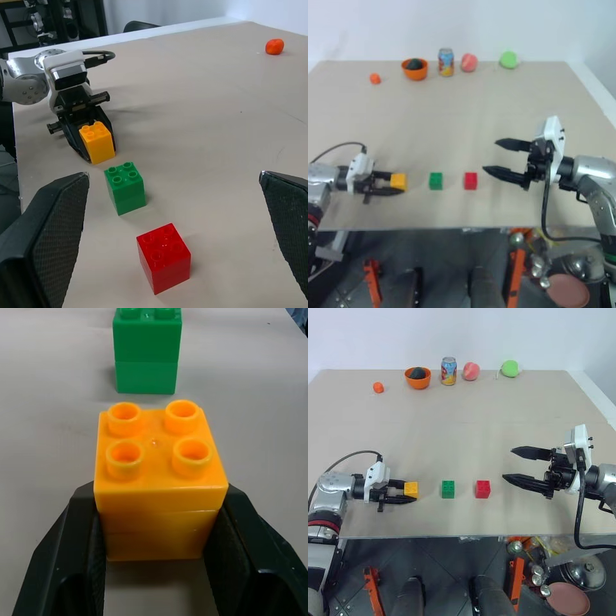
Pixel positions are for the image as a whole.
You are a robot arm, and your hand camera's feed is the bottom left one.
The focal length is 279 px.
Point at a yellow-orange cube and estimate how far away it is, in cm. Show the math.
Location: (158, 480)
Edges: (94, 483), (227, 477)
Size in the image = √((227 − 94)² + (483 − 477)²) = 133 px
Actual size ≈ 3.3 cm
Depth = focal length × actual size ÷ size in the image = 279 × 3.3 ÷ 133 = 6.9 cm
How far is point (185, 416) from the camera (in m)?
0.086
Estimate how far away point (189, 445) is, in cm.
7.3
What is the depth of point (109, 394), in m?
0.155
